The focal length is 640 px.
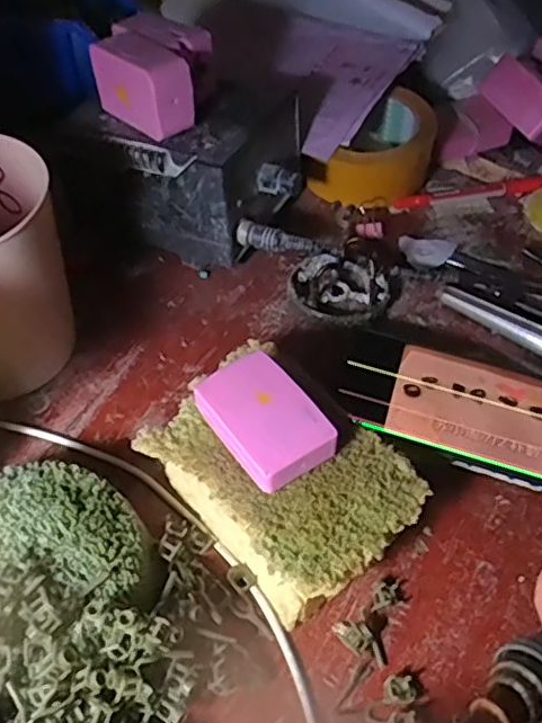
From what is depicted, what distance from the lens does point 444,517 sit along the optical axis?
34.9cm

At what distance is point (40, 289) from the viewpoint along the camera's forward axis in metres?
0.351

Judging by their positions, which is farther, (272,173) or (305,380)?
(272,173)

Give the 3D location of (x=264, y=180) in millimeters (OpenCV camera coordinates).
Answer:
(-5, -126, 451)

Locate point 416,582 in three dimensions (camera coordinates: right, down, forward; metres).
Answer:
(0.073, 0.112, 0.326)

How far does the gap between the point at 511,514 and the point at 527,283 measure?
7.30 inches

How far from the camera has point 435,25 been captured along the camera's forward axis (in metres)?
0.538

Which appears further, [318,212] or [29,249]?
[318,212]

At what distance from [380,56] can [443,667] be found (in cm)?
46.0

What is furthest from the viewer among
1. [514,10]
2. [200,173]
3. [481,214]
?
[514,10]

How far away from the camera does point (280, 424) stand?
1.020ft

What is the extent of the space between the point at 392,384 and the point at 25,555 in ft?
0.712

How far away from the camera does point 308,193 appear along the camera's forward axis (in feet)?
1.699

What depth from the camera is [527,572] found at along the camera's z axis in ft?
1.086

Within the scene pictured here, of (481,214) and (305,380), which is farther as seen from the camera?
(481,214)

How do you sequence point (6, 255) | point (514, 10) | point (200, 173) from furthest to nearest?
point (514, 10), point (200, 173), point (6, 255)

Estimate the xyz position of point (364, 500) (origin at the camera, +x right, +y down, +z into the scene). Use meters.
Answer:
(0.045, 0.067, 0.309)

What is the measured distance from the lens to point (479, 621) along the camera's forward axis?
1.030ft

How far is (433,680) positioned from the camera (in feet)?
0.970

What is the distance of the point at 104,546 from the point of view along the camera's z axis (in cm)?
28.8

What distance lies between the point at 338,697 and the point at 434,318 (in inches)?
9.94

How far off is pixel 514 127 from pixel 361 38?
15.0 centimetres

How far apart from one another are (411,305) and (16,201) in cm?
26.8
